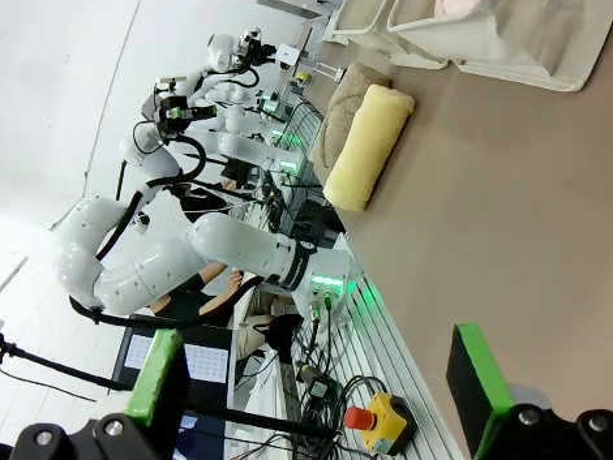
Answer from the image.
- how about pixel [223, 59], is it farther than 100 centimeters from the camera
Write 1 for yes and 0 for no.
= 1
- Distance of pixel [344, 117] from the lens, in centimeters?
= 87.5
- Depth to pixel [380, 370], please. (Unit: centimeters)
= 87.0
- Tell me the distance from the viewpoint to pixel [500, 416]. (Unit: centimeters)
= 9.7
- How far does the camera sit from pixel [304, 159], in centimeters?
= 215.3
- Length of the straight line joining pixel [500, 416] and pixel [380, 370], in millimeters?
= 811
